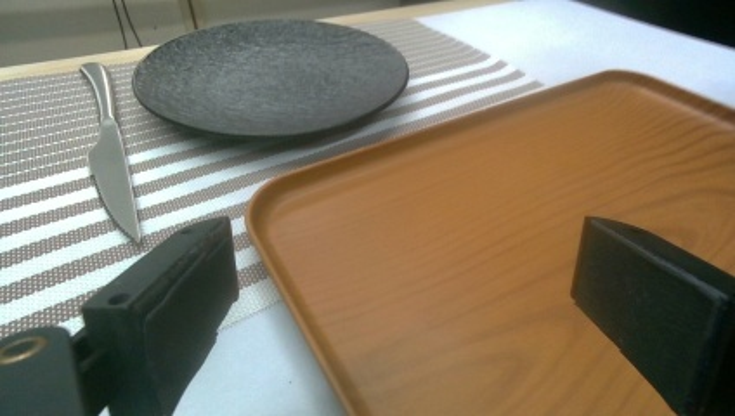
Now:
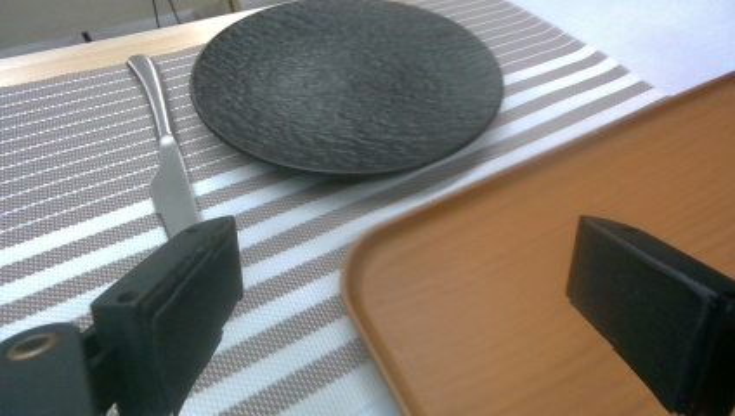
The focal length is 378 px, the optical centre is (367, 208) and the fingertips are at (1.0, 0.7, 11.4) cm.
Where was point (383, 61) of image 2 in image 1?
[311, 65]
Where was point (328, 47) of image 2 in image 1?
[264, 56]
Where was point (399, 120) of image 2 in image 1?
[318, 104]
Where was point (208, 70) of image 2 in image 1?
[152, 68]
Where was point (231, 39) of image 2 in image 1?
[176, 48]
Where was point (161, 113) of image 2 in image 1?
[105, 104]
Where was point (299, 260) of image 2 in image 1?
[216, 207]
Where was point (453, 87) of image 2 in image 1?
[367, 81]
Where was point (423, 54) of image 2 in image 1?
[346, 60]
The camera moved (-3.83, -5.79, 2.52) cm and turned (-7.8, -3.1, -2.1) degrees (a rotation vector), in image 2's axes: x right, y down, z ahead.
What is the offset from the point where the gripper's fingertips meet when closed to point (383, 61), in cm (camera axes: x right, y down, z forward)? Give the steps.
Match in image 1: (311, 65)
Lens distortion: small
Corrected for the turn = (311, 65) rotated by (7.8, 3.1, 2.1) degrees = (335, 2)
Parallax in y = 2 − 61 = -59 px
Pixels from centre = 2 − 208 = -206 px
Depth = (focal length × move down − pixels from centre × move ahead) ÷ parallax = (378 × (-5.79) − (-206) × 2.52) ÷ (-59) = (-2188.62 − (-519.12)) ÷ (-59) = -1669.5 ÷ (-59) = 28.3 cm
Right of the camera = (x − centre x) × depth ÷ focal length = (383 − 367) × 28.3 ÷ 378 = 1.2 cm
Down from the camera = (y − centre y) × depth ÷ focal length = (61 − 208) × 28.3 ÷ 378 = -11.0 cm
Offset = (right, down, depth) − fingertips = (1.2, -11.0, 28.3) − (1.0, 0.7, 11.4) = (0.2, -11.7, 16.9) cm
Between the fingers? no
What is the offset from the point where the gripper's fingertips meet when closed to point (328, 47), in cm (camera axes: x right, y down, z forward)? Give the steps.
Match in image 1: (264, 56)
Lens distortion: small
Corrected for the turn = (264, 56) rotated by (7.8, 3.1, 2.1) degrees = (286, -9)
Parallax in y = -9 − 47 = -56 px
Pixels from centre = -9 − 208 = -217 px
Depth = (focal length × move down − pixels from centre × move ahead) ÷ parallax = (378 × (-5.79) − (-217) × 2.52) ÷ (-56) = (-2188.62 − (-546.84)) ÷ (-56) = -1641.78 ÷ (-56) = 29.3 cm
Right of the camera = (x − centre x) × depth ÷ focal length = (328 − 367) × 29.3 ÷ 378 = -3.0 cm
Down from the camera = (y − centre y) × depth ÷ focal length = (47 − 208) × 29.3 ÷ 378 = -12.5 cm
Offset = (right, down, depth) − fingertips = (-3.0, -12.5, 29.3) − (1.0, 0.7, 11.4) = (-4.0, -13.2, 17.9) cm
Between the fingers? no
